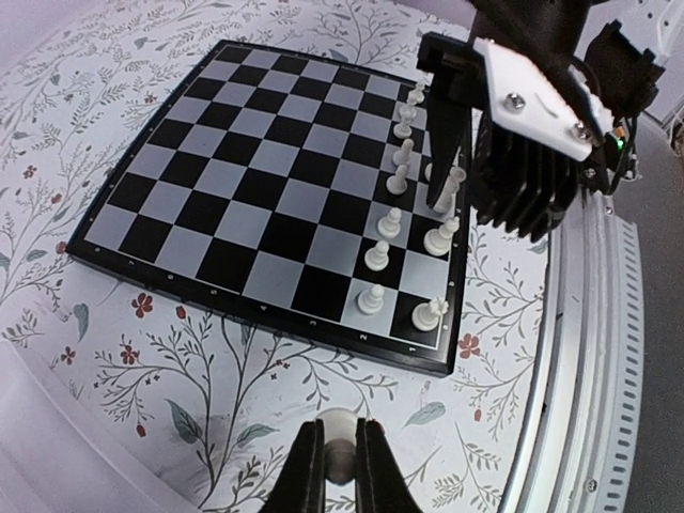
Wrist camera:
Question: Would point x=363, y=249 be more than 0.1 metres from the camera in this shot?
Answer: yep

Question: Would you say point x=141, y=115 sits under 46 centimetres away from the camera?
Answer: yep

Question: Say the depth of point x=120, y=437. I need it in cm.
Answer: 18.1 centimetres

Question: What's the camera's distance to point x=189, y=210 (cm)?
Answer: 24.2 centimetres

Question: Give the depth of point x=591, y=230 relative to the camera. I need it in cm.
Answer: 30.7 centimetres

